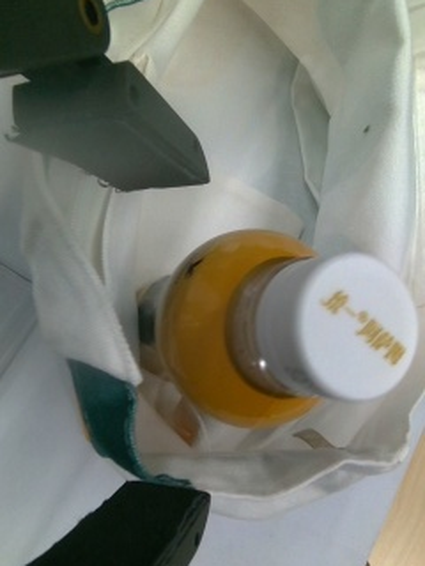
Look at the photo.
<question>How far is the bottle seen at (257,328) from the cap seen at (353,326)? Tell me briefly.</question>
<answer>About 2.0 cm apart.</answer>
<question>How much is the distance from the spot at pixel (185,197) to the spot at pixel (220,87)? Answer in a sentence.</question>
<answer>That's roughly 7.8 cm.</answer>
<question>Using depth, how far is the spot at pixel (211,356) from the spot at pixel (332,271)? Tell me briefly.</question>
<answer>Roughly 4.1 cm in a straight line.</answer>
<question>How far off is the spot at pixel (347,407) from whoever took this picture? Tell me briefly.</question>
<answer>18.8 cm or so.</answer>
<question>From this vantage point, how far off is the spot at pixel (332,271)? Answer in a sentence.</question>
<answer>It's about 7.3 cm away.</answer>
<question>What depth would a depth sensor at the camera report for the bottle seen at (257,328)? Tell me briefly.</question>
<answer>About 8.2 cm.</answer>
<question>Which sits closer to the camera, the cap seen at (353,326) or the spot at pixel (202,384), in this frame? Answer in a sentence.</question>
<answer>The cap seen at (353,326) is closest.</answer>
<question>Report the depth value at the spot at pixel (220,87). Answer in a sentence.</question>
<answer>The camera is 25.5 cm from the spot at pixel (220,87).</answer>
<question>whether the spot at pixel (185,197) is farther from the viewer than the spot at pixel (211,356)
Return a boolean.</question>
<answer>true</answer>
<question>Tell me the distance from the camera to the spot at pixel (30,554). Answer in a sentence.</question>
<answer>The camera is 19.8 cm from the spot at pixel (30,554).</answer>
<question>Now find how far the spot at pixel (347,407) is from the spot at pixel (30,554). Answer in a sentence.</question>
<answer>They're about 18.5 cm apart.</answer>
